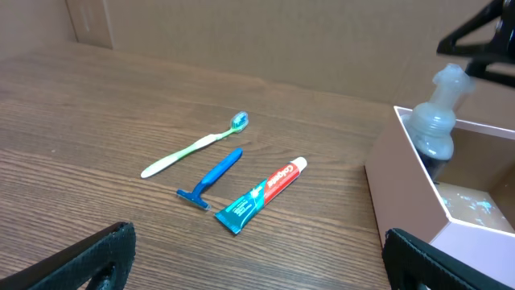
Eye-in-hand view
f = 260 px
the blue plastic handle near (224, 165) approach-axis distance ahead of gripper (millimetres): 218
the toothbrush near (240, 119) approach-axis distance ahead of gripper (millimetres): 322
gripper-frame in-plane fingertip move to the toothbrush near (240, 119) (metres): left 0.029 / down 0.074
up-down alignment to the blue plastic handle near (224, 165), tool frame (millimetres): down 97
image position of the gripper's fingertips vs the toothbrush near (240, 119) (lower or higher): lower
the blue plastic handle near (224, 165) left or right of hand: left
